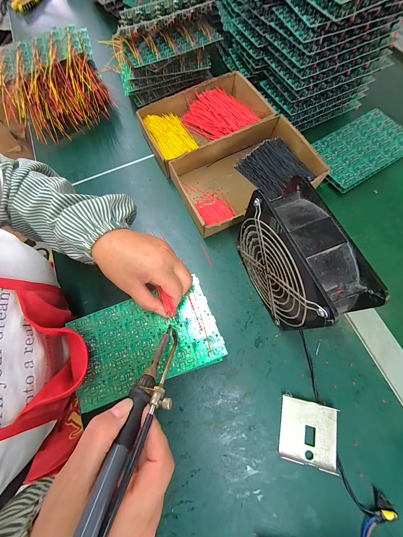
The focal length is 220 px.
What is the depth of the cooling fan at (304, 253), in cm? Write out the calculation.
Endpoints: (255, 189), (344, 313)
Actual size ≈ 19.1 cm
Size in pixels = √((344 - 255)² + (313 - 189)²) = 153 px
Distance from the camera = focal length · actual size / size in pixels = 220 · 19.1 / 153 = 27.5 cm
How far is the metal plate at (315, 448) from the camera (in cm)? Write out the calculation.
Endpoints: (283, 395), (337, 475)
Actual size ≈ 12.1 cm
Size in pixels = √((337 - 283)² + (475 - 395)²) = 97 px
Distance from the camera = focal length · actual size / size in pixels = 220 · 12.1 / 97 = 27.4 cm
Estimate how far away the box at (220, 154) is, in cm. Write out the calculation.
Endpoints: (166, 176), (287, 120)
Actual size ≈ 25.4 cm
Size in pixels = √((287 - 166)² + (176 - 120)²) = 133 px
Distance from the camera = focal length · actual size / size in pixels = 220 · 25.4 / 133 = 42.0 cm
